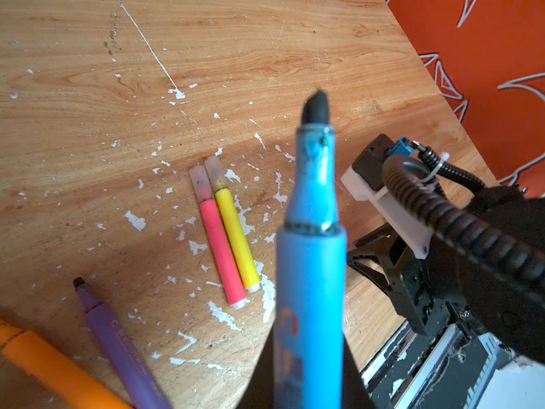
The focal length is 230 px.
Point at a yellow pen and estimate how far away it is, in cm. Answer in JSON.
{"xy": [250, 278], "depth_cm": 21.6}
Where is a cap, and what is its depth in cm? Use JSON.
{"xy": [198, 172], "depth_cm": 22.8}
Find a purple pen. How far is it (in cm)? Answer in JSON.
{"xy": [143, 379], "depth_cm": 16.7}
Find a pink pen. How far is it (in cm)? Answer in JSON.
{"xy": [223, 256], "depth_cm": 21.3}
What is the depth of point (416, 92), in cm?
47.8
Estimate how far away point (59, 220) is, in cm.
18.4
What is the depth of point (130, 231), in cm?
20.0
